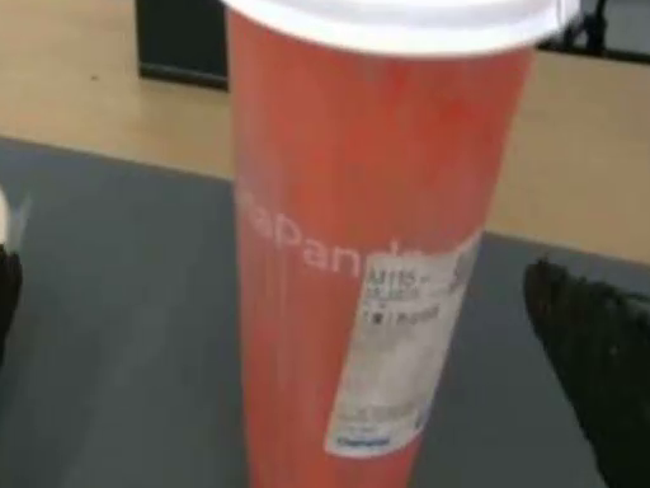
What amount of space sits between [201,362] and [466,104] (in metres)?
0.205

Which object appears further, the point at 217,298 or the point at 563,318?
the point at 217,298

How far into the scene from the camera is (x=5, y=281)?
0.351 feet

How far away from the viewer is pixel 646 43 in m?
2.519

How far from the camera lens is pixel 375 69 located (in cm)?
13.1

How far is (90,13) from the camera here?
0.608m

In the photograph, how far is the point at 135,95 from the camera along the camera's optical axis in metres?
0.496

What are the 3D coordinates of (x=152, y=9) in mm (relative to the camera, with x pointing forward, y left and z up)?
(490, 140, 143)

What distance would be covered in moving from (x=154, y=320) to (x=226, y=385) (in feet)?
0.178

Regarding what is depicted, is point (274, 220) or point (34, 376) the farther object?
point (34, 376)

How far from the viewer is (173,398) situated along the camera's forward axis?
11.44 inches

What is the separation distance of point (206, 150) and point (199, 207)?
6.2cm

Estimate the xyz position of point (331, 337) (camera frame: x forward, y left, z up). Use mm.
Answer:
(168, -1, -19)

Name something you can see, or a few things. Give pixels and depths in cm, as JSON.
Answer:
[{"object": "pale printed label", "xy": [403, 350], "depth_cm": 17.2}, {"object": "cup", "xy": [375, 248], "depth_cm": 15.3}]

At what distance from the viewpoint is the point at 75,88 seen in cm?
49.8

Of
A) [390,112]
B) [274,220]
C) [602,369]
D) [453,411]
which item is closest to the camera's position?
[602,369]

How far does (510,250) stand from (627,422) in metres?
0.297

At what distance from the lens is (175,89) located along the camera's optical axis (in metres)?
0.507
